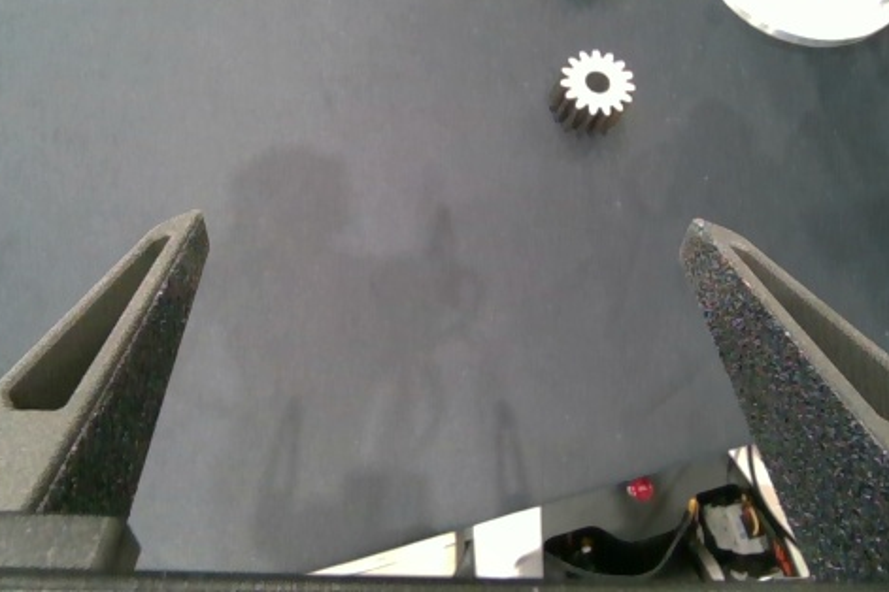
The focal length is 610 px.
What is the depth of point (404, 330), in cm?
32.5
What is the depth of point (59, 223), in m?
0.334
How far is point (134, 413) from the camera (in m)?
0.089
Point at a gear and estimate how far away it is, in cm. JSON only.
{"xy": [593, 91], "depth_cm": 35.9}
